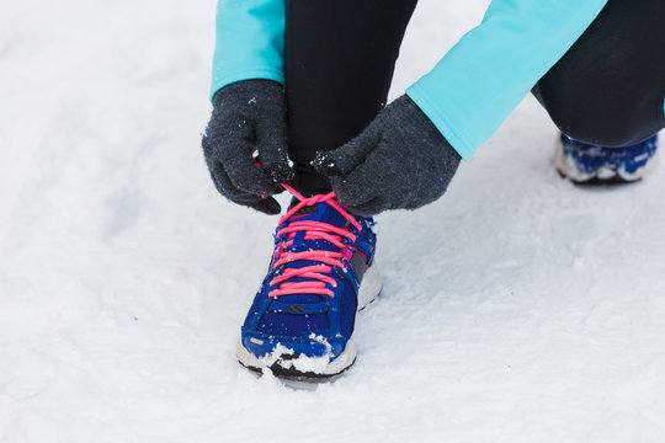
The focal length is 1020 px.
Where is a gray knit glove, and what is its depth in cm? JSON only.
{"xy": [390, 163], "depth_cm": 84.0}
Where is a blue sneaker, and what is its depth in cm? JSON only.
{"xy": [310, 292], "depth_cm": 91.0}
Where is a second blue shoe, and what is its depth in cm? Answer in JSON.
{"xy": [605, 160], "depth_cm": 114.9}
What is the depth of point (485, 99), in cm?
84.7
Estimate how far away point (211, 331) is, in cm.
97.2
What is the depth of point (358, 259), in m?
0.972
